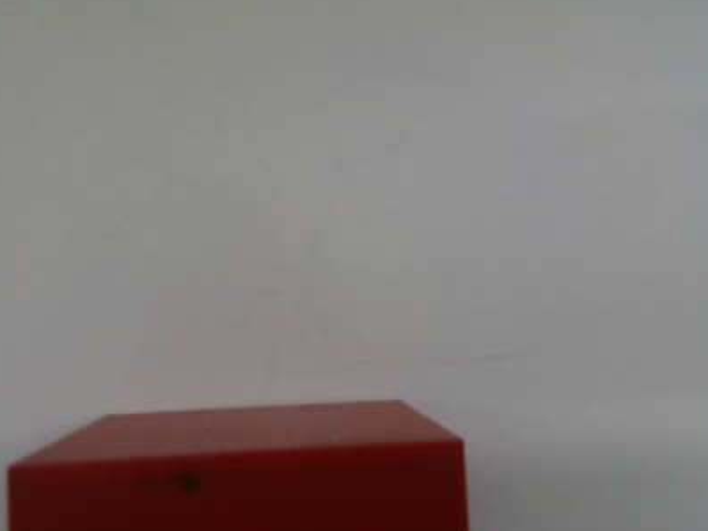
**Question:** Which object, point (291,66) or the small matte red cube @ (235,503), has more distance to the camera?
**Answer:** point (291,66)

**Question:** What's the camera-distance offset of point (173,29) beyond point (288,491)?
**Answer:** 3 cm

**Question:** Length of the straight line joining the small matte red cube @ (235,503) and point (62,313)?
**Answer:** 5 cm

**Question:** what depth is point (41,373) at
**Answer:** 12 cm

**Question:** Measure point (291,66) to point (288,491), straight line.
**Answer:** 6 cm

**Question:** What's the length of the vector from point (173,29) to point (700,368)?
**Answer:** 9 cm

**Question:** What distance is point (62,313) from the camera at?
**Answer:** 12 cm

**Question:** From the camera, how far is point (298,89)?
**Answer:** 12 cm

